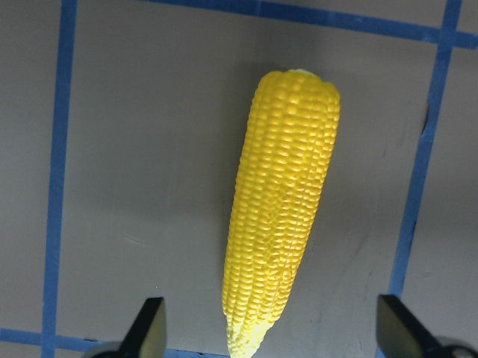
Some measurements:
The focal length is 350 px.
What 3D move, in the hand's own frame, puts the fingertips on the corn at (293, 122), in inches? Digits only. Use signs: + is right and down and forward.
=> 0.6, -3.4, 1.1
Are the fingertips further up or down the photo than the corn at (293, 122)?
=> down
